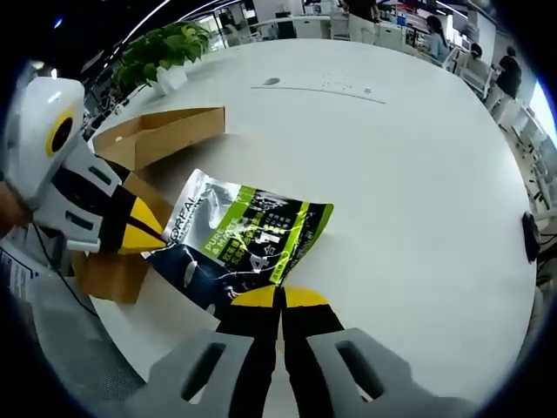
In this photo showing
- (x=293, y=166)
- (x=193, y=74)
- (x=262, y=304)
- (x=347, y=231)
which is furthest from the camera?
(x=193, y=74)

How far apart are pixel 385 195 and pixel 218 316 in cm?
20.0

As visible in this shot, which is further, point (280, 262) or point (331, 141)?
point (331, 141)

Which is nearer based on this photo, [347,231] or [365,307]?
[365,307]

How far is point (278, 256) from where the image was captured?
0.14 m

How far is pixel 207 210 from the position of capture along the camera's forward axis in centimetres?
17.0

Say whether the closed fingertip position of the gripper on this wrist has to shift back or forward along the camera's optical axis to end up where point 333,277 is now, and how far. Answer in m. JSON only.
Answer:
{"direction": "forward", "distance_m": 0.024}

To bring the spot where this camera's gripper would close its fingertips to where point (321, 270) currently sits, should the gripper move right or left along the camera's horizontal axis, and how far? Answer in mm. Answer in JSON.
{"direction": "right", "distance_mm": 27}

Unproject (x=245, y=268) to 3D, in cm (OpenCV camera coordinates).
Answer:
(-2.6, 4.9, 13.7)

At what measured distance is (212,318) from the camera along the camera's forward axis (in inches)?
5.85

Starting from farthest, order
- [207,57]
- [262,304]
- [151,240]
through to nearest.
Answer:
[207,57]
[151,240]
[262,304]

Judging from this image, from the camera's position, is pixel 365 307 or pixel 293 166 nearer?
pixel 365 307

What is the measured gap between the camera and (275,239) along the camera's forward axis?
14.4 centimetres

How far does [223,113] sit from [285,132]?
3.82 inches

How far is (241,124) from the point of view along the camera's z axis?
0.922 feet

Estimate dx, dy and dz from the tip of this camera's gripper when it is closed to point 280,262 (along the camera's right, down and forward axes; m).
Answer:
(-0.010, -0.012, 0.008)

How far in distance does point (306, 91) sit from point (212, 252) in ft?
1.07

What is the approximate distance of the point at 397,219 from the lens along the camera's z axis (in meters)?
0.16

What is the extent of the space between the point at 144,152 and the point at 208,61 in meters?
0.84

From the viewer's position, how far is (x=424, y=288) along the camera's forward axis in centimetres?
12.4

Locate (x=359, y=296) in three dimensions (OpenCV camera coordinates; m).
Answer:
(0.071, 0.081, 0.138)

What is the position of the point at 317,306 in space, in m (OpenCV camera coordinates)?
(0.018, 0.049, 0.078)

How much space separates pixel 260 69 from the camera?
16.10 inches

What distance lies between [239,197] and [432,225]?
0.21 m

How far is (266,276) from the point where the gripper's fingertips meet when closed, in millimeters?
22

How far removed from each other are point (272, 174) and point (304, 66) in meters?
0.37

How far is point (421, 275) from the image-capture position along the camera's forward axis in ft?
0.43
